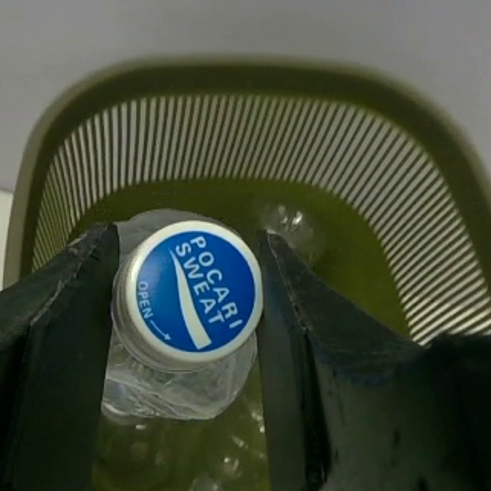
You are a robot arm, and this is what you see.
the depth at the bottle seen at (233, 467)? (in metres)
0.452 metres
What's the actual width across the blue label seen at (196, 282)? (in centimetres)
2.3 centimetres
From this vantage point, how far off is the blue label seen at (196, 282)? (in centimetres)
12.1 centimetres
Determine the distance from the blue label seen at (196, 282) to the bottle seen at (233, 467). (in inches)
15.3 inches
